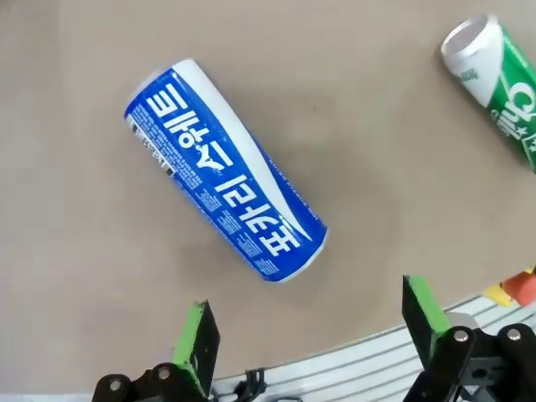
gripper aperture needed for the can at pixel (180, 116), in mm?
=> About 46 millimetres.
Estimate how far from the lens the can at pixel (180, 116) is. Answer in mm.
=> About 163 millimetres.
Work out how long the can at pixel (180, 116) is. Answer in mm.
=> About 127 millimetres.
